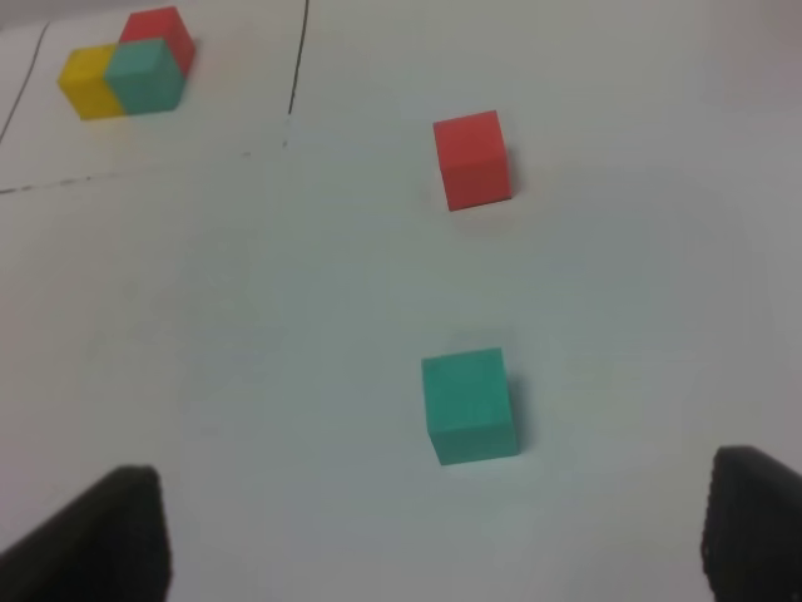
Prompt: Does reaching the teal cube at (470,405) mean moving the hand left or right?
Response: Hmm, right.

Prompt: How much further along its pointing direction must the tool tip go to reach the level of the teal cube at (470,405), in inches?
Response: Estimated 8.1in.

